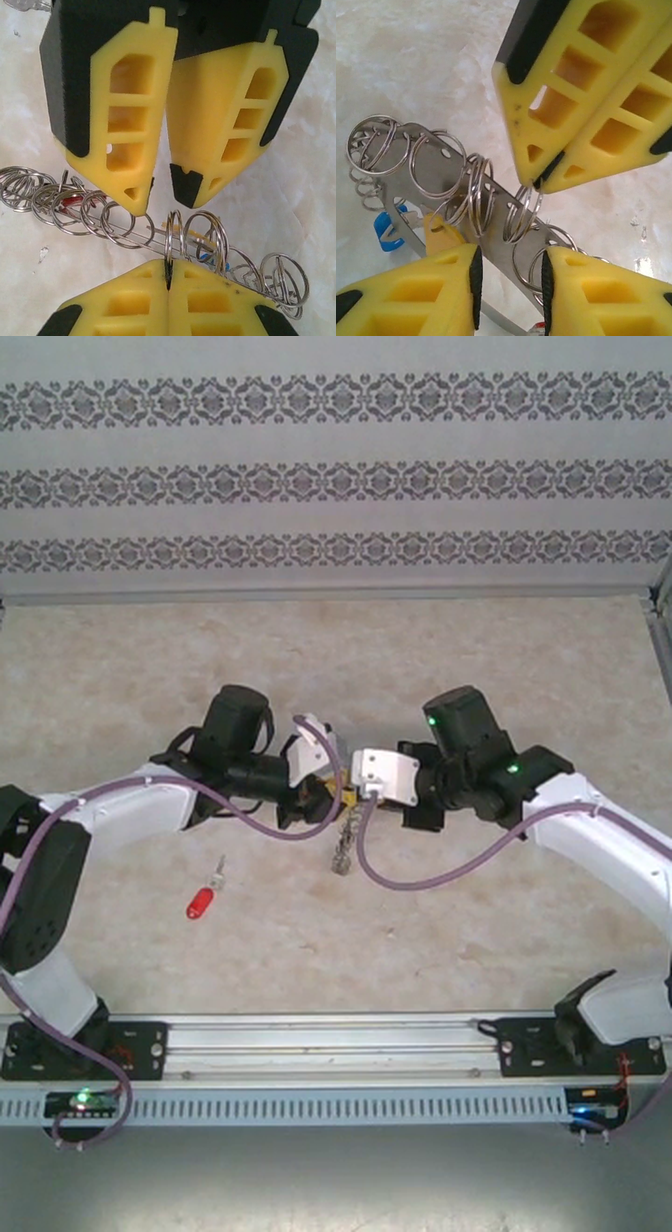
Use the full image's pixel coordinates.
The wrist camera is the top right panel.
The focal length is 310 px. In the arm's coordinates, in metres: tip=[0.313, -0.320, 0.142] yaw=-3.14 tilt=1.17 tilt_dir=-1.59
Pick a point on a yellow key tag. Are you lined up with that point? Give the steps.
Yellow key tag: pixel (442, 233)
Going straight down, the gripper lands at: (508, 283)
Offset right in the image ≈ -0.024 m
Offset up in the image ≈ 0.016 m
Image right, in the arm's axes = (cos(yaw), sin(yaw)) = (cos(-3.14), sin(-3.14)) = (-1.000, -0.002)
Image up, in the arm's axes = (-sin(yaw), cos(yaw)) = (0.002, -1.000)
Move = offset right × image right + offset up × image up = -0.024 × (-1.000, -0.002) + 0.016 × (0.002, -1.000) = (0.024, -0.016) m
Goal = tip + move = (0.313, -0.320) + (0.024, -0.016) = (0.337, -0.336) m
Length of the move = √(0.024² + (-0.016)²) = 0.029 m
Lined up (within 0.02 m)? 0.029 ≥ 0.02, so no
